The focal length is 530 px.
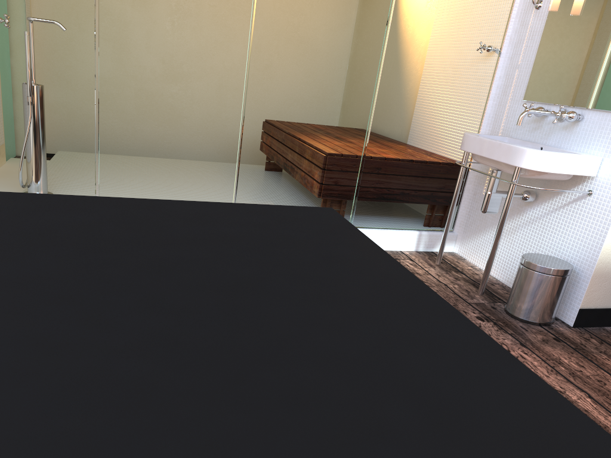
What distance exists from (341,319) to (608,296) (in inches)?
95.5

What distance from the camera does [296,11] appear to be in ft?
8.41

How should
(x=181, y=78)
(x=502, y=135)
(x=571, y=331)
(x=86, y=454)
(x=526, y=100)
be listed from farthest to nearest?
(x=502, y=135)
(x=526, y=100)
(x=181, y=78)
(x=571, y=331)
(x=86, y=454)

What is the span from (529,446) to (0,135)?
2673 mm

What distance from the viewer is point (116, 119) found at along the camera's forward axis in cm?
251

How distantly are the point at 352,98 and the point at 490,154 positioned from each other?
2.55 feet

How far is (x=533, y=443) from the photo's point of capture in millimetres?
272

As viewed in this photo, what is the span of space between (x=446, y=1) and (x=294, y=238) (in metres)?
2.64

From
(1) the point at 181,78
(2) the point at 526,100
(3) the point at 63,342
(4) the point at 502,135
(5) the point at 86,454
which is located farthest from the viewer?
(4) the point at 502,135

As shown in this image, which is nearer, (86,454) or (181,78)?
(86,454)

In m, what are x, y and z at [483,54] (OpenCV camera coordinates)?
(0.97, -1.07, 2.89)

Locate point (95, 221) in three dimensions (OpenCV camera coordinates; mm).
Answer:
(-208, -28, 525)

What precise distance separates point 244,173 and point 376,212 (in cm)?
81

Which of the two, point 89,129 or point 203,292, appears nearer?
point 203,292

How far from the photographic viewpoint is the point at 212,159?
270 centimetres

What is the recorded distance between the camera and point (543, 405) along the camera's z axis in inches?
12.1

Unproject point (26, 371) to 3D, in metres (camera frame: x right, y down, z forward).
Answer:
(-0.15, 0.06, 0.28)

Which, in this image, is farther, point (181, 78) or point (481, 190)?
point (481, 190)

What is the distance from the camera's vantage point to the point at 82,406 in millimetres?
256

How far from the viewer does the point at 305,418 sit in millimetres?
269

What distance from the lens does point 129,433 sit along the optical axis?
9.5 inches

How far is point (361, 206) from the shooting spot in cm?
303

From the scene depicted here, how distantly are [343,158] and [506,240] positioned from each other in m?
0.98
